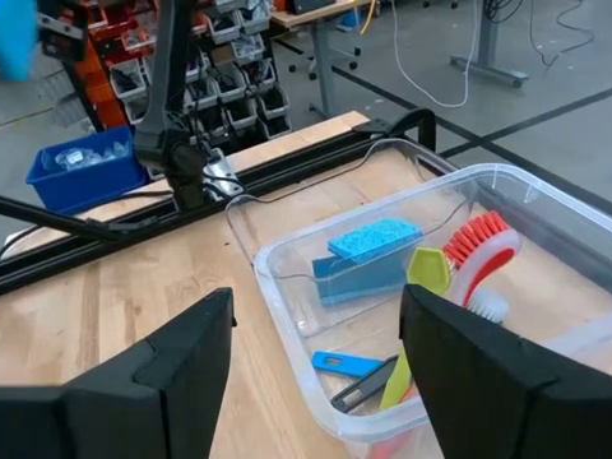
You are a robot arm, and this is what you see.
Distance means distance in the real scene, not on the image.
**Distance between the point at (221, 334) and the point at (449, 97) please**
approximately 3.048 m

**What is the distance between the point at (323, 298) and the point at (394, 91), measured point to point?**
approximately 2.892 m

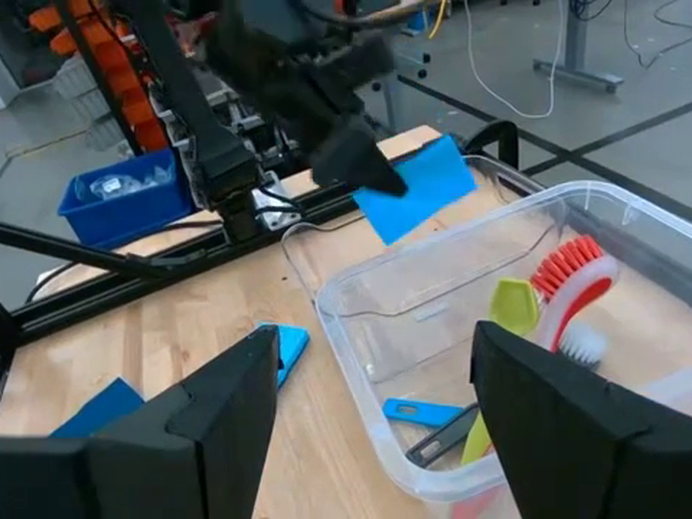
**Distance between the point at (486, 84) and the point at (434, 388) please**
approximately 3.144 m

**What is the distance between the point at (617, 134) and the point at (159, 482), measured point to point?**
approximately 2.729 m

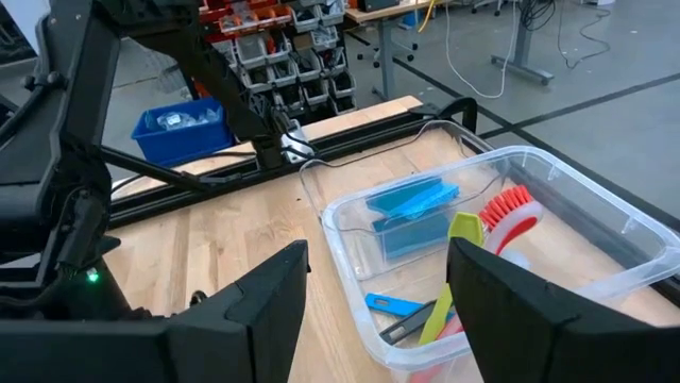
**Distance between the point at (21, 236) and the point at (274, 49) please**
approximately 2.131 m

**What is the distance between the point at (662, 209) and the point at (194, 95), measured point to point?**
approximately 2.884 m

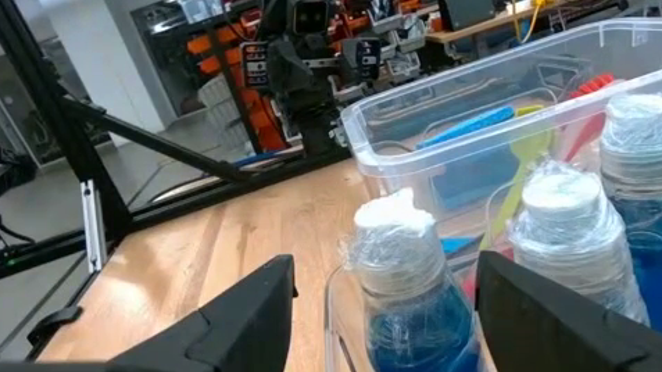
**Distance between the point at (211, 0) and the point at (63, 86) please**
approximately 2.300 m

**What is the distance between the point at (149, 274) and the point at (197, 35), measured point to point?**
approximately 2.448 m

